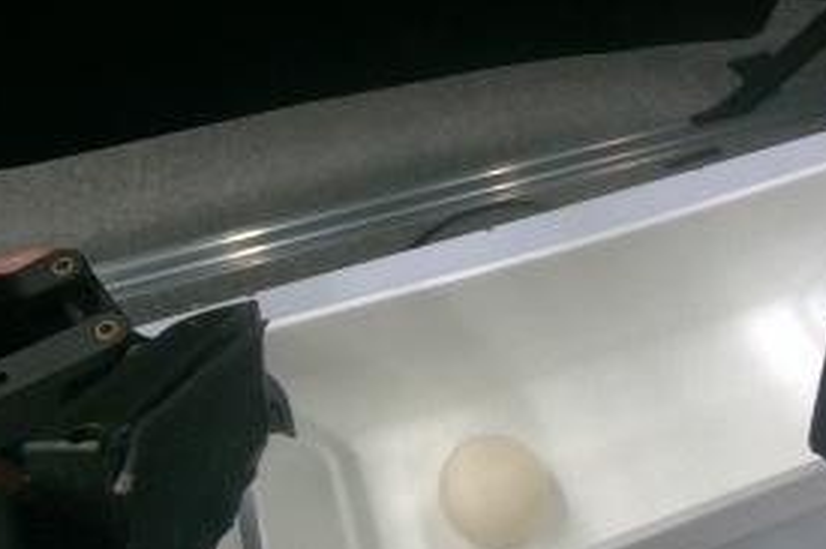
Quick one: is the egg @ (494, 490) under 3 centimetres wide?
no
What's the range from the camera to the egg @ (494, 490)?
26.6 centimetres
